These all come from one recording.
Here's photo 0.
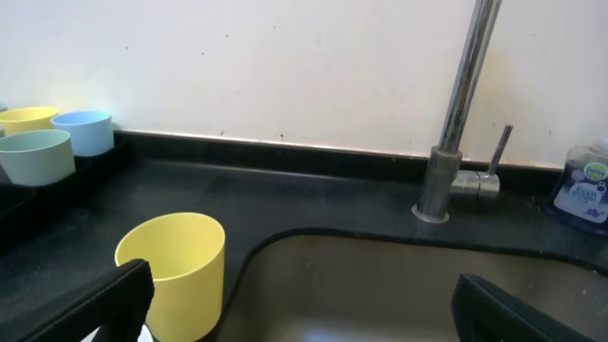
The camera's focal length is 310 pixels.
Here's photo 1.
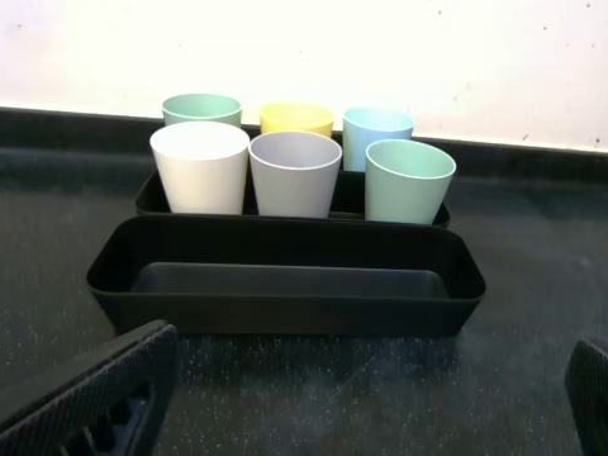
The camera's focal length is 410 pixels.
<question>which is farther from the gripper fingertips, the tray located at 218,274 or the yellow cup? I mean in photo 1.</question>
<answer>yellow cup</answer>
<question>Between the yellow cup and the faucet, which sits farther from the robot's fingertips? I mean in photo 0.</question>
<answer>faucet</answer>
